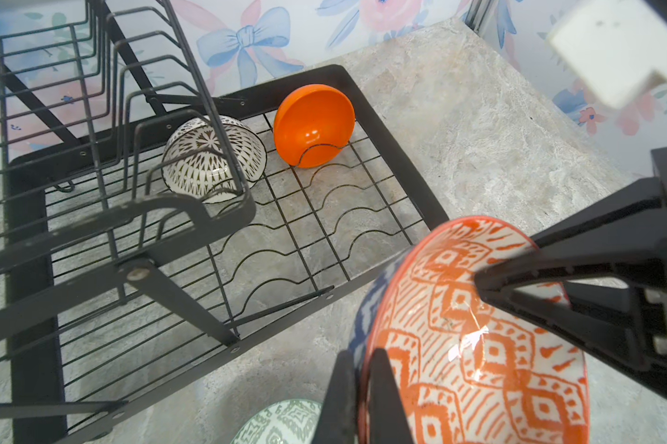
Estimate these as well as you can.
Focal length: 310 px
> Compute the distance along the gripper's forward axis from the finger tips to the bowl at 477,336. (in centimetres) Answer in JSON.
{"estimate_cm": 4.1}
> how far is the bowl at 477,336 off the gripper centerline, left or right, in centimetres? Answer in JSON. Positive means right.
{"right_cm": 5.6}
